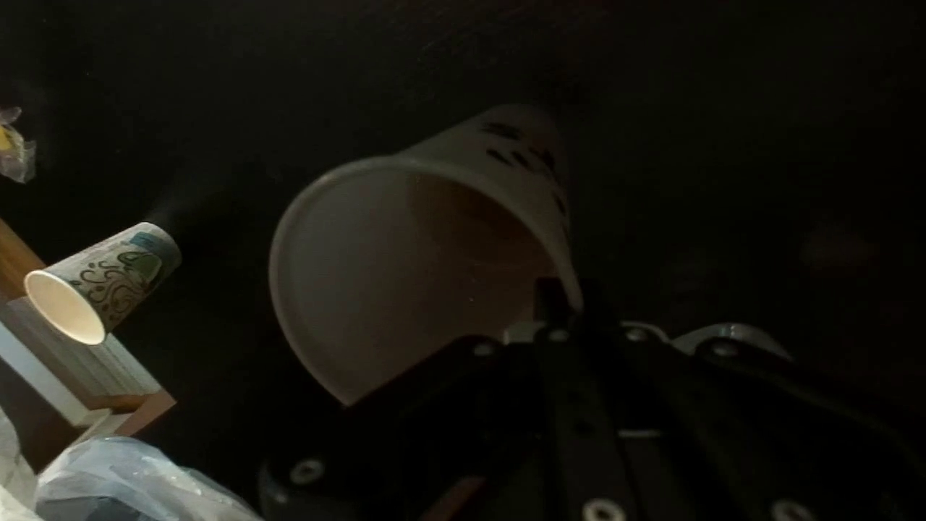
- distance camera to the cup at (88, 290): 485 mm
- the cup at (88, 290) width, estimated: 77 mm
